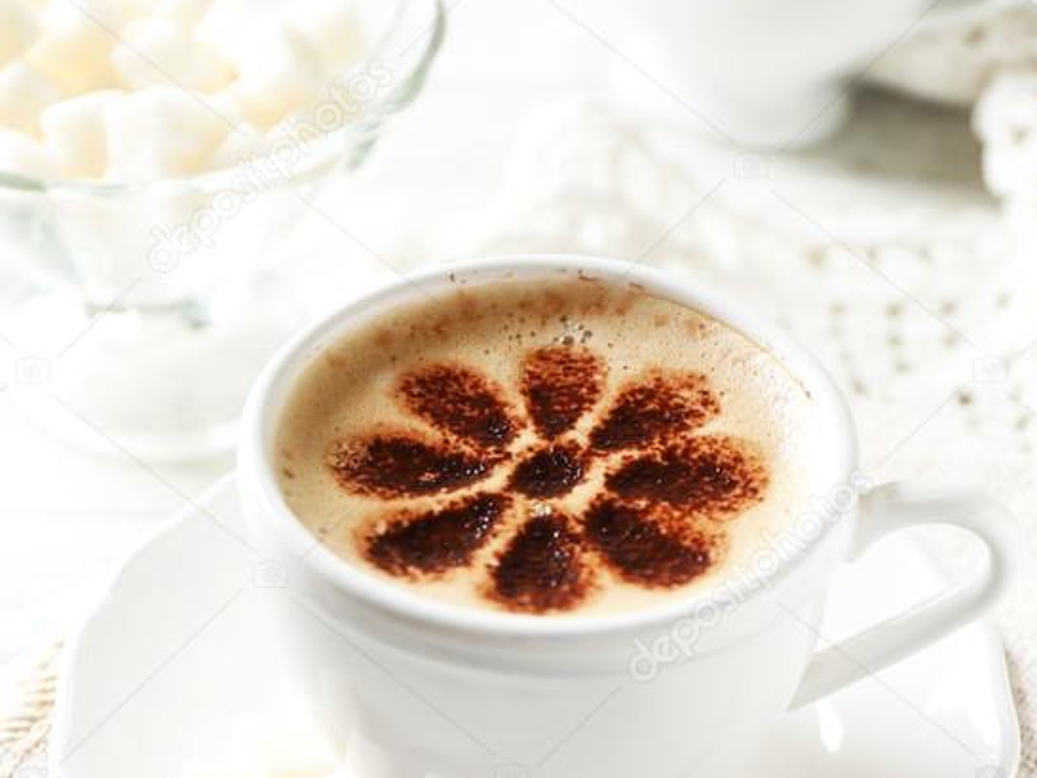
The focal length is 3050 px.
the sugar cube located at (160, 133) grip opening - 17 mm
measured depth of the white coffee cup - 431 mm
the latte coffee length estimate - 83 mm
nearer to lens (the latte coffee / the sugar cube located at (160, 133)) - the latte coffee
